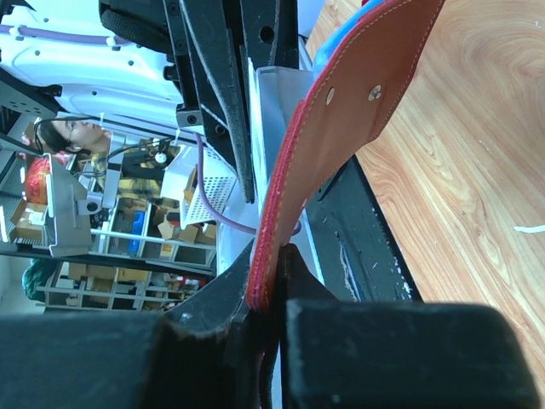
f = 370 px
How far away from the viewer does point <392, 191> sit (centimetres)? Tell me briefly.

Relative to the camera, point <392, 191> sits at a depth of 36.2cm.

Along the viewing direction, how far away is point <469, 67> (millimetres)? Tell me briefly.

The camera is separated from point <469, 67> by 296mm.

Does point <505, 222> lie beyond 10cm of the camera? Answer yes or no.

Yes

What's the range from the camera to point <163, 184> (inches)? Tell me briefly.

Along the camera's viewing axis, point <163, 184> is 38.8in out.

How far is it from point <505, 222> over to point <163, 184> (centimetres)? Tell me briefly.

The Euclidean distance from point <505, 222> to point <163, 184> measures 87.0cm.

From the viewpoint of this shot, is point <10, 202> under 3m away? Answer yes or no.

No

